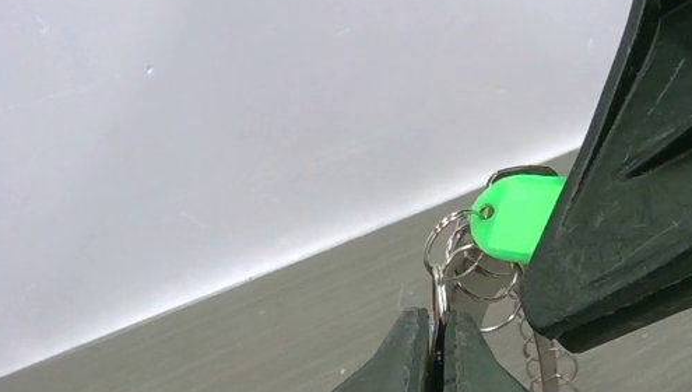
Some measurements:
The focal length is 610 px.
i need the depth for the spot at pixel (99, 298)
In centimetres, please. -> Somewhere near 67.9 centimetres.
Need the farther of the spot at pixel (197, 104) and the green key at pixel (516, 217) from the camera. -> The spot at pixel (197, 104) sits farther back.
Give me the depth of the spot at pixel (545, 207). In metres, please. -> Looks like 0.134 metres.
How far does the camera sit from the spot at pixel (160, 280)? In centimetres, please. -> Approximately 69.0 centimetres.
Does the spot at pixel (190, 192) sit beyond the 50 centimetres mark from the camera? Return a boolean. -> true
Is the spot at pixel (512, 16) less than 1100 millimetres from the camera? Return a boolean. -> true
